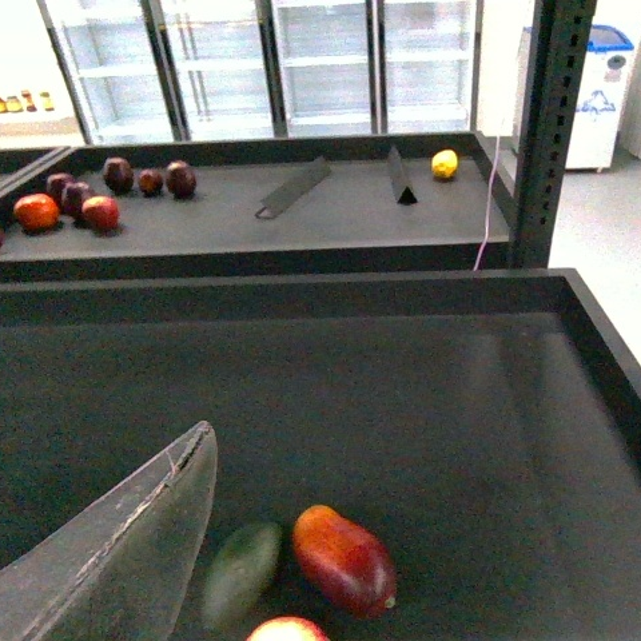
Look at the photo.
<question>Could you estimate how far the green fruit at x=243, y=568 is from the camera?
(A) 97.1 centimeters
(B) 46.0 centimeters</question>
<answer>B</answer>
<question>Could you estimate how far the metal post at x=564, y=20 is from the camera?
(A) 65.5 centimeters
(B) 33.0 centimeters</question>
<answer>A</answer>
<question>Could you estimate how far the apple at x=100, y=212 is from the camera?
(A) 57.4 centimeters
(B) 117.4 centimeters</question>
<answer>B</answer>
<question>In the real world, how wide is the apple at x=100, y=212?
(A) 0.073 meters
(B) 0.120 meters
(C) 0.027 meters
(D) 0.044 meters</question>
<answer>A</answer>
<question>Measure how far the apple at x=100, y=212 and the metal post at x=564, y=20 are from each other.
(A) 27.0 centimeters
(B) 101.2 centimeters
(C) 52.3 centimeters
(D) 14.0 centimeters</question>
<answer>B</answer>
